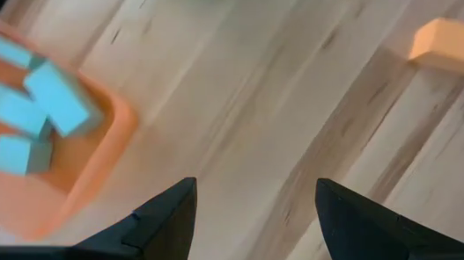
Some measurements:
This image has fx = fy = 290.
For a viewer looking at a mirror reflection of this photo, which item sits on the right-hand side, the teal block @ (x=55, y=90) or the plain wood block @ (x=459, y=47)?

the teal block

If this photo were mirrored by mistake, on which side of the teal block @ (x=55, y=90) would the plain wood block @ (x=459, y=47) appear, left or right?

left

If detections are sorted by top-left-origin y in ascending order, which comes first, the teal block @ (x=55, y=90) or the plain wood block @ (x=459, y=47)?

the plain wood block

